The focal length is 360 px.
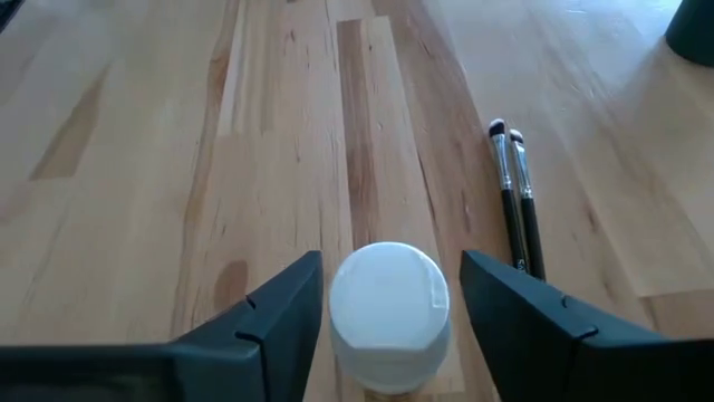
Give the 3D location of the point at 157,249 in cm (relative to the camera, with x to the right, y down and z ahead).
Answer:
(-11.7, 2.7, 20.3)

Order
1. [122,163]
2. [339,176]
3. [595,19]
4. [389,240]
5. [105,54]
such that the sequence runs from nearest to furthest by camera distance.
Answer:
[389,240]
[339,176]
[122,163]
[595,19]
[105,54]

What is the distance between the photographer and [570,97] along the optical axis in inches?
9.32

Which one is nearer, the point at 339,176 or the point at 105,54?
the point at 339,176

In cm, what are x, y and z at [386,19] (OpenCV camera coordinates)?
(1.8, -15.1, 29.9)

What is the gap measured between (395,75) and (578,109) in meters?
0.124

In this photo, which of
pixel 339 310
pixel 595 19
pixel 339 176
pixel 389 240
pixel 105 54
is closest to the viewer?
pixel 339 310

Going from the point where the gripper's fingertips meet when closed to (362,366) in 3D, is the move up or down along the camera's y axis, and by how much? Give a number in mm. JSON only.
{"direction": "down", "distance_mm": 17}

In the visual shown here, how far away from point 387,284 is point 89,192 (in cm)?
23.6

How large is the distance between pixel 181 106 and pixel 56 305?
0.485ft

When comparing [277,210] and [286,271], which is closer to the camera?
[286,271]

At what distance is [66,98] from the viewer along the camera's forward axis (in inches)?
11.02

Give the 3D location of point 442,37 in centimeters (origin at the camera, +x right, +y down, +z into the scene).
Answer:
(6.1, -12.7, 28.1)

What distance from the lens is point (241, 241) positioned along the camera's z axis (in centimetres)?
20.2

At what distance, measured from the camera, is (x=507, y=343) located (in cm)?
7.9

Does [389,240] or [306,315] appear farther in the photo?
[389,240]

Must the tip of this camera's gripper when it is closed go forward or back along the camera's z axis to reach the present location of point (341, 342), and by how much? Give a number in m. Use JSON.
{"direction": "back", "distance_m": 0.033}

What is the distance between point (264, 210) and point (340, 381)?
0.102 metres

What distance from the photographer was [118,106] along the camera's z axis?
27.0 centimetres

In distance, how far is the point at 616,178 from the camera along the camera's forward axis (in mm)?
202

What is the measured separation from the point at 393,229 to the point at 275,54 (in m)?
0.182

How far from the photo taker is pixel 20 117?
0.272 m

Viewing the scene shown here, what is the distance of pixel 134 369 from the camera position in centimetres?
3.4

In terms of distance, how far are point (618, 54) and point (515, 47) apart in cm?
7.0

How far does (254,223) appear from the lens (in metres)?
0.207

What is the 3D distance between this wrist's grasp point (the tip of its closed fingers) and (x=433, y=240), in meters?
0.087

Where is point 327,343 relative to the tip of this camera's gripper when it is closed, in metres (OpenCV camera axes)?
(-0.028, 0.049, 0.061)
